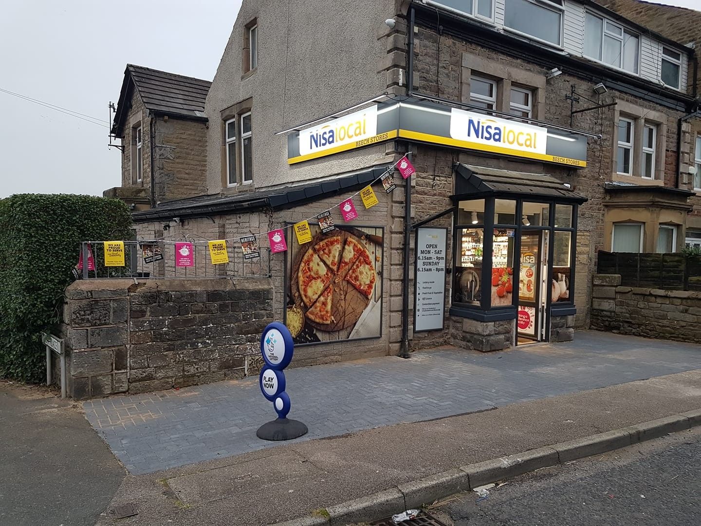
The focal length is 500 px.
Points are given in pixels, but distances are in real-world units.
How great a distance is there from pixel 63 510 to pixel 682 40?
20.9 m

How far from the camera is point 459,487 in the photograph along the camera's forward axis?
4.64 metres

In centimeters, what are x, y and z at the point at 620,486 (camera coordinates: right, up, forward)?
(257, -213, 480)

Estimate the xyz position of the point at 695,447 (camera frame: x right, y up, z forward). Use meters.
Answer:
(3.99, -2.14, 5.83)

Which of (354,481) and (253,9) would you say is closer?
(354,481)

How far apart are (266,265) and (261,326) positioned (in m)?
1.01

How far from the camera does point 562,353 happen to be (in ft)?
34.7

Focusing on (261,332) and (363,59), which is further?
(363,59)

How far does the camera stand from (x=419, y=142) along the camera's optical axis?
980cm

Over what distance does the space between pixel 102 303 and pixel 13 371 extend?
229 centimetres

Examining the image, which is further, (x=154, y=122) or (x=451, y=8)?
(x=154, y=122)

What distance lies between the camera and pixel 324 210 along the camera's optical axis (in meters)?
8.93

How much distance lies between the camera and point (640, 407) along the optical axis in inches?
271

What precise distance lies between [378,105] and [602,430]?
6.77 m

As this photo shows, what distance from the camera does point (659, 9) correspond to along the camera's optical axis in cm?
1786

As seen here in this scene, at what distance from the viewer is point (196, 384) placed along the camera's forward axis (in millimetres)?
7621

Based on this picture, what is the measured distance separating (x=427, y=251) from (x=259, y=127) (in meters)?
6.51

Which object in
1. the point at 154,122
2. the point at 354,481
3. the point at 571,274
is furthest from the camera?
the point at 154,122

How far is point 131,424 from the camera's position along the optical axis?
236 inches

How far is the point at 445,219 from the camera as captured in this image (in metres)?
10.7

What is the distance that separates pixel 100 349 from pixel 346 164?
6.15m

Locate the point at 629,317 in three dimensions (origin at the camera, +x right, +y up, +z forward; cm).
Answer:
(733, -144, 1327)

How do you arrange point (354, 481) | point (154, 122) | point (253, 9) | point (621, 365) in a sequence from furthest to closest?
point (154, 122) → point (253, 9) → point (621, 365) → point (354, 481)
